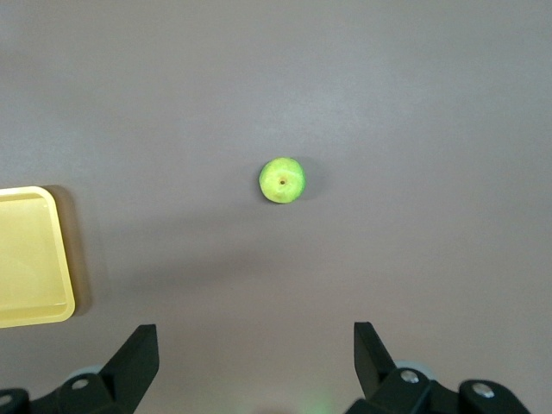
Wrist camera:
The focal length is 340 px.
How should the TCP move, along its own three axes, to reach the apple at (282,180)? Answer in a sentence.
In gripper coordinates, the offset from the fingertips to the apple at (282,180) is 0.022 meters right, 0.059 meters up and 0.412 meters forward.
